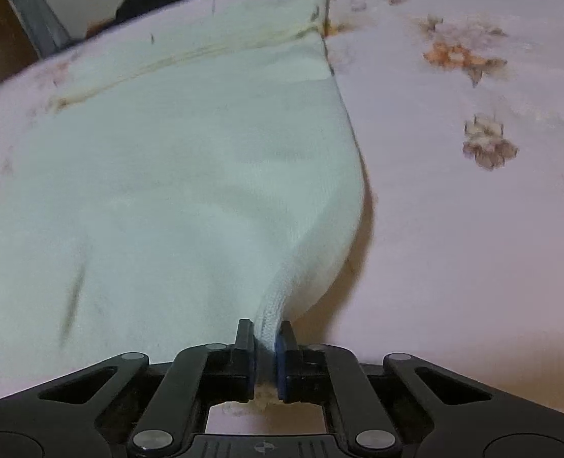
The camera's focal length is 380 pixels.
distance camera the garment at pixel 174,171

10.9 in

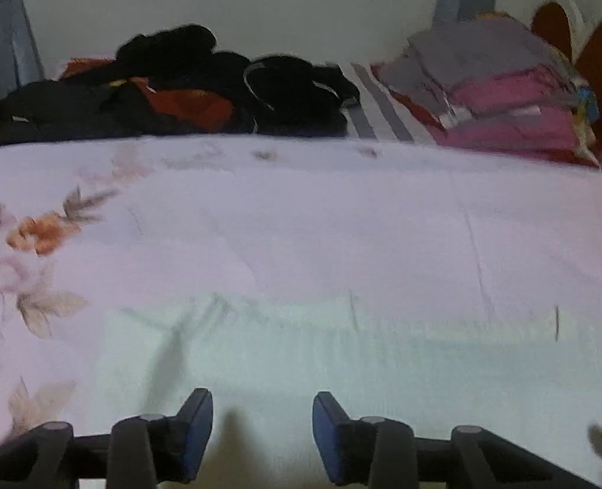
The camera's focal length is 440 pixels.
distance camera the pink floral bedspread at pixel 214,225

12.0 in

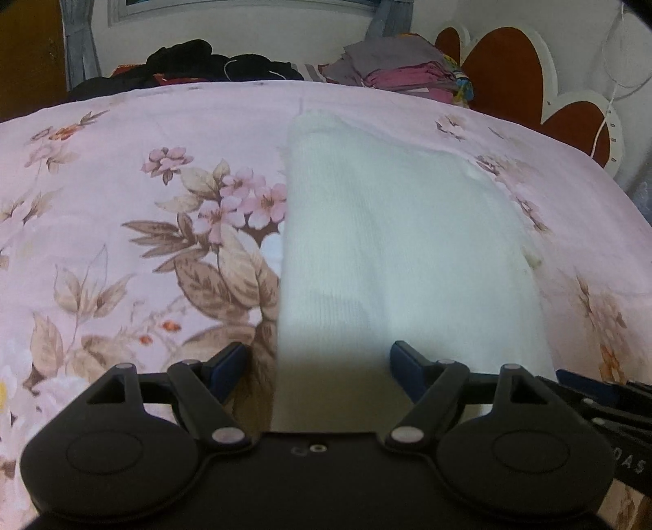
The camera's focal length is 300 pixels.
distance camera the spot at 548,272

9.2 in

